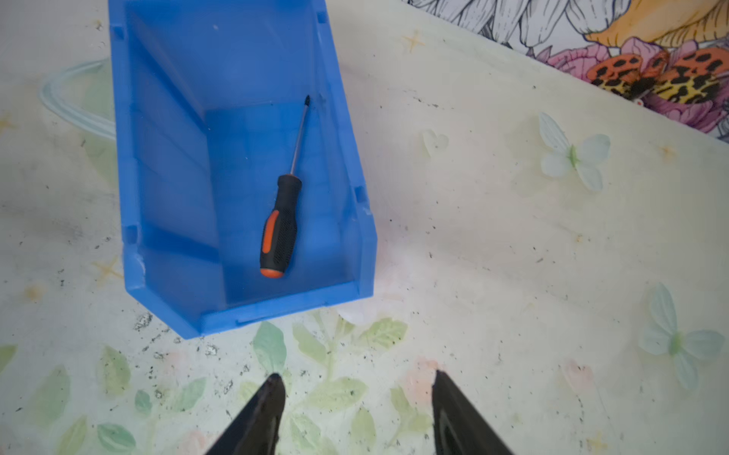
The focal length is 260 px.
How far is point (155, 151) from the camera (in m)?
0.19
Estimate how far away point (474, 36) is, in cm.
34.0
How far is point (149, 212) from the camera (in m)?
0.17
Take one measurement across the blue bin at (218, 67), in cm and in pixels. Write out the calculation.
Actual span ~ 15.3 cm
Opposite edges: (118, 170), (358, 156)
Span in pixels = sqrt((358 - 118)**2 + (170 - 156)**2) = 240 px
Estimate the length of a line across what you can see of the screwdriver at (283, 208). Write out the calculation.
Actual span ~ 16.5 cm
Opposite edges: (271, 278), (300, 123)
Span in pixels = sqrt((300 - 271)**2 + (278 - 123)**2) = 158 px
